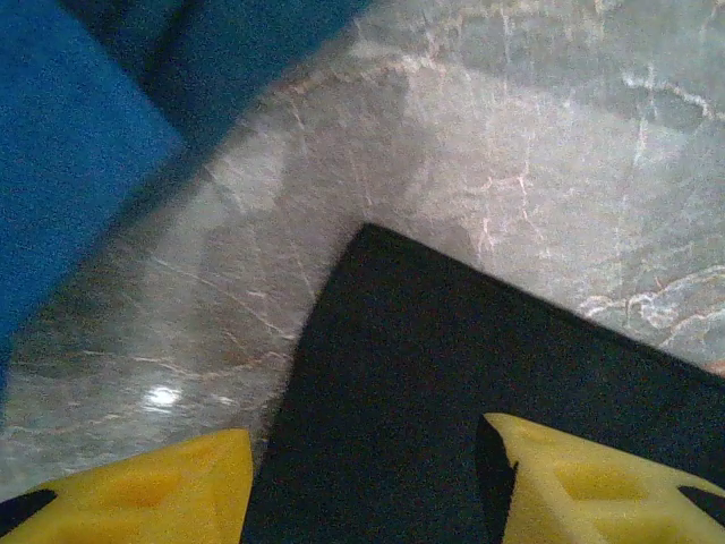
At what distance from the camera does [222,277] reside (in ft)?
0.33

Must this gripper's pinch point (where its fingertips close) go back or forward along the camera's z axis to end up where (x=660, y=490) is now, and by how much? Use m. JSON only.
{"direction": "back", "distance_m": 0.032}

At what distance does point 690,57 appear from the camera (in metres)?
0.09

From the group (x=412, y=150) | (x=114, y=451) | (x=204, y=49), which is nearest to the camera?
(x=204, y=49)

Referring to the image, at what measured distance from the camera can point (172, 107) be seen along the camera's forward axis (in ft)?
0.23

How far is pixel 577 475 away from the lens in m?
0.07

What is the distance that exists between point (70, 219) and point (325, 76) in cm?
5.3

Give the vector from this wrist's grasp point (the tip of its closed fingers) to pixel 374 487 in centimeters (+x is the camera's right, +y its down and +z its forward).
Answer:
(0.4, 2.4, 2.8)

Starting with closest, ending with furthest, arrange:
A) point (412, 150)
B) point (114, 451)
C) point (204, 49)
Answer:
point (204, 49), point (412, 150), point (114, 451)

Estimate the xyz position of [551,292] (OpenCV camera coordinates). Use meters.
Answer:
(0.047, 0.005, 0.106)

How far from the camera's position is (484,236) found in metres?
0.10

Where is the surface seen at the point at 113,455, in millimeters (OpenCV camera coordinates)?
(-64, 48, 116)

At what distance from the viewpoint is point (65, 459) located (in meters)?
0.12

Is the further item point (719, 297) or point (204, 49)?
point (719, 297)

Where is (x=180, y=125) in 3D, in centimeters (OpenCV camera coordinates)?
(-2.9, -2.4, 7.2)

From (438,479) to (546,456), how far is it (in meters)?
0.06

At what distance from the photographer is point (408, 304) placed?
105 millimetres

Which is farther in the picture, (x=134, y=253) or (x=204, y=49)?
(x=134, y=253)

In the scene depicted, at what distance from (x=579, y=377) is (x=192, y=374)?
3.84 inches

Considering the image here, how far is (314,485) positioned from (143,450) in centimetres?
4.6

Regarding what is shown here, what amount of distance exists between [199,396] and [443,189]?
78mm

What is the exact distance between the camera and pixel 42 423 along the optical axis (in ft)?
0.37

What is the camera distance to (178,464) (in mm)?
73

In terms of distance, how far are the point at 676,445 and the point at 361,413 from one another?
8.7cm

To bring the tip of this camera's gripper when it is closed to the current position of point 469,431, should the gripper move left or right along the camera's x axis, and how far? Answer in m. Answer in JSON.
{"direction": "right", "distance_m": 0.028}

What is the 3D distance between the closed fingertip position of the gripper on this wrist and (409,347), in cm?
2.5

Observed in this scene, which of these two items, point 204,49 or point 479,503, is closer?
point 204,49
